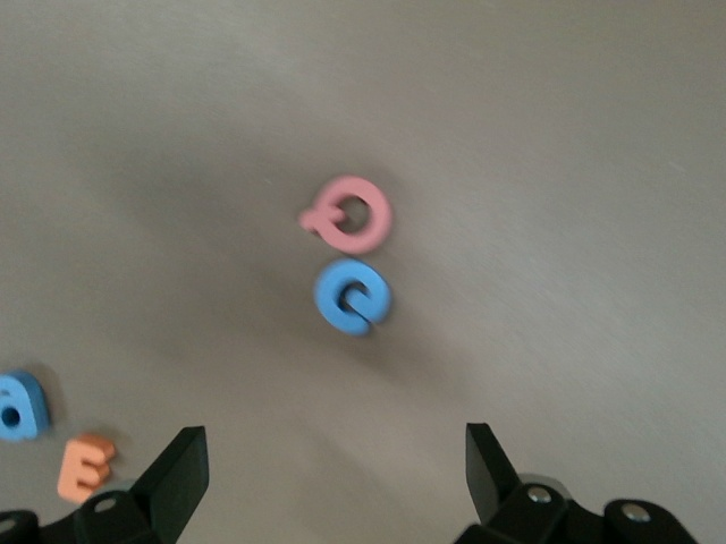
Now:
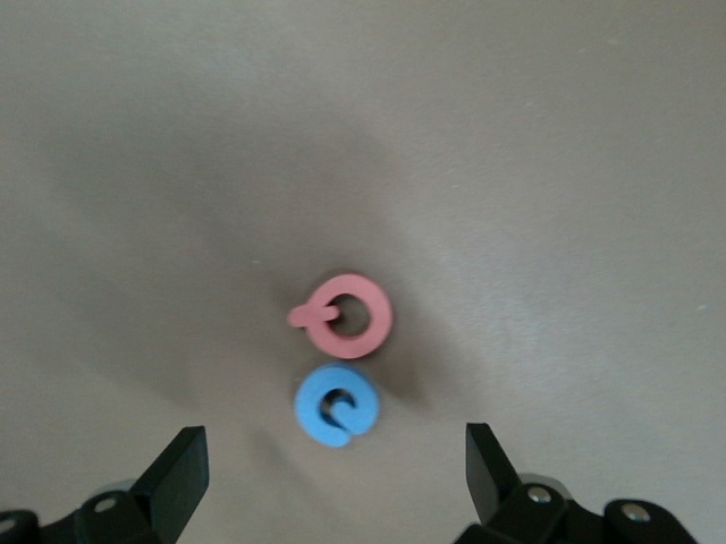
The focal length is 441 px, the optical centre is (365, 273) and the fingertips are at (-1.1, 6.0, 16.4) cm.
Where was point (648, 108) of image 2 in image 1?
out of view
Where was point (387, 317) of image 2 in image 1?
[387, 213]
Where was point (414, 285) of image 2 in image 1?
[407, 182]
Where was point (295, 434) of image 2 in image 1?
[320, 328]
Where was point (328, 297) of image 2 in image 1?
[332, 199]
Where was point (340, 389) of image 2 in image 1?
[353, 283]
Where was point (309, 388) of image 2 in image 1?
[324, 282]
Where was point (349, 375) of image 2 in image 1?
[359, 268]
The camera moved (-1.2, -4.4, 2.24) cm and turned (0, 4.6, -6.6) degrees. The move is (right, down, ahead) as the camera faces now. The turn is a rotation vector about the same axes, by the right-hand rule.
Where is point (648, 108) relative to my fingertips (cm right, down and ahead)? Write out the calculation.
In image 1: out of view, so can't triangulate
Depth ≈ 16.7 cm
Right of the camera ≈ 10.9 cm
Down from the camera ≈ -6.4 cm
From the fingertips = (right, down, depth) - fingertips = (10.9, -6.4, 16.7) - (-1.1, 6.0, 16.4) = (12.0, -12.4, 0.3) cm
Between the fingers? no
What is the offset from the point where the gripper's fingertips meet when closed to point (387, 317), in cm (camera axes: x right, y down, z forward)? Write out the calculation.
In image 1: (387, 213)
Lens distortion: small
With the camera's turn undone = (387, 213) rotated by (0, -4.6, 6.6) degrees = (358, 214)
Parallax in y = 214 - 317 = -103 px
Pixels from centre = 214 - 273 = -59 px
Depth = (focal length * move down - pixels from centre * move ahead) / parallax = (441 * (-4.4) - (-59) * 2.24) / (-103) = (-1940.4 - (-132.16)) / (-103) = -1808.24 / (-103) = 17.6 cm
Right of the camera = (x - centre x) * depth / focal length = (387 - 365) * 17.6 / 441 = 0.9 cm
Down from the camera = (y - centre y) * depth / focal length = (317 - 273) * 17.6 / 441 = 1.8 cm
From the fingertips = (right, down, depth) - fingertips = (0.9, 1.8, 17.6) - (-1.1, 6.0, 16.4) = (2.0, -4.2, 1.2) cm
Between the fingers? no
